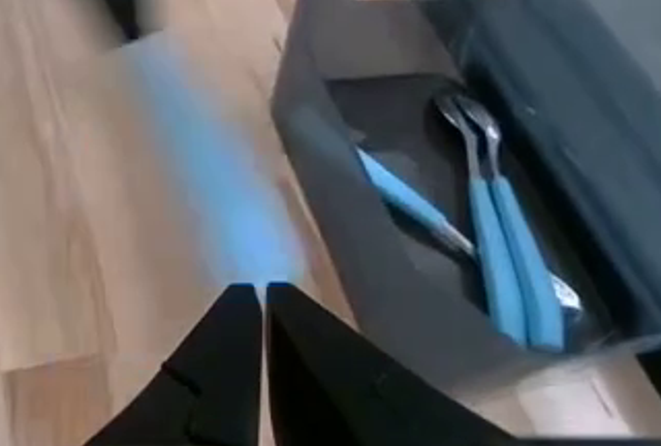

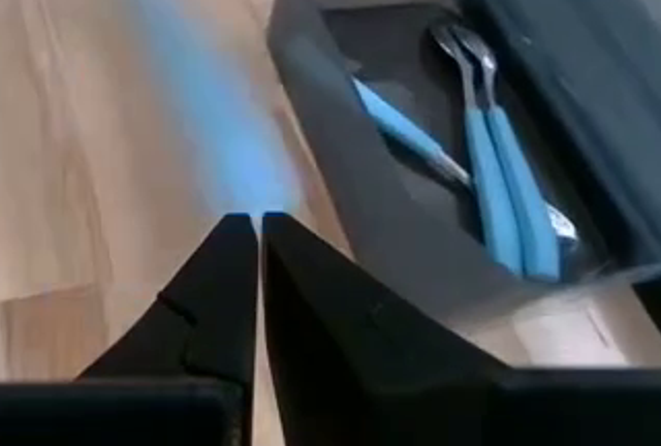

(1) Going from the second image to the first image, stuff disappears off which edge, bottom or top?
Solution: Bottom
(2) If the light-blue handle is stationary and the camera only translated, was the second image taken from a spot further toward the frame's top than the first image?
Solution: No
